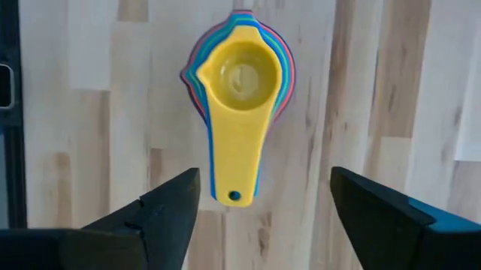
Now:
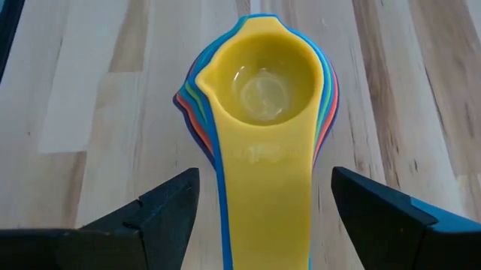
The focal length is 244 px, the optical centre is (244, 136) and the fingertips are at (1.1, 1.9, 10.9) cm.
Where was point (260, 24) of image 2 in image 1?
[244, 32]
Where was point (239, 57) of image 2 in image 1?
[228, 54]
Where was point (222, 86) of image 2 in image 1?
[214, 76]
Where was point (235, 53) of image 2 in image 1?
[225, 52]
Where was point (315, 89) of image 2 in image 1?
[274, 88]
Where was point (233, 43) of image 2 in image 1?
[224, 46]
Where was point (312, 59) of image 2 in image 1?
[276, 65]
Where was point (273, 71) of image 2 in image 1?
[251, 63]
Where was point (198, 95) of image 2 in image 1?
[198, 82]
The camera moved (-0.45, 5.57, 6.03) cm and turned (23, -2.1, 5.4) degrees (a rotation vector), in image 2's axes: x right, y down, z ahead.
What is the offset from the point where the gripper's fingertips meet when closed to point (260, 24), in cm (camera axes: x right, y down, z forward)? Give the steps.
Same point in image 1: (244, 32)
Lens distortion: small
Corrected for the turn = (244, 32) rotated by (-23, 2.1, -5.4) degrees = (248, 136)
Shift in y = 136 - 24 = 112 px
Pixels from centre = 136 - 136 = 0 px
Depth = (focal length · move down - pixels from centre · move ahead) / shift = (244 · 5.57 - 0 · 6.03) / 112 = (1359.08 - 0) / 112 = 1359.08 / 112 = 12.1 cm
Right of the camera = (x - centre x) · depth / focal length = (260 - 244) · 12.1 / 244 = 0.8 cm
Down from the camera = (y - centre y) · depth / focal length = (24 - 136) · 12.1 / 244 = -5.6 cm
Offset = (right, down, depth) - fingertips = (0.8, -5.6, 12.1) - (1.1, 1.9, 10.9) = (-0.3, -7.5, 1.2) cm
If I closed now, would that point be between the fingertips? no
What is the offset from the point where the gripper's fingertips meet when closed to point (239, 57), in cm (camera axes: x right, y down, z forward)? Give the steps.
Same point in image 1: (228, 54)
Lens distortion: small
Corrected for the turn = (228, 54) rotated by (-23, 2.1, -5.4) degrees = (235, 156)
Shift in y = 156 - 57 = 99 px
Pixels from centre = 156 - 136 = 20 px
Depth = (focal length · move down - pixels from centre · move ahead) / shift = (244 · 5.57 - 20 · 6.03) / 99 = (1359.08 - 120.6) / 99 = 1238.48 / 99 = 12.5 cm
Right of the camera = (x - centre x) · depth / focal length = (239 - 244) · 12.5 / 244 = -0.3 cm
Down from the camera = (y - centre y) · depth / focal length = (57 - 136) · 12.5 / 244 = -4.0 cm
Offset = (right, down, depth) - fingertips = (-0.3, -4.0, 12.5) - (1.1, 1.9, 10.9) = (-1.4, -5.9, 1.6) cm
If I closed now, would that point be between the fingertips? no
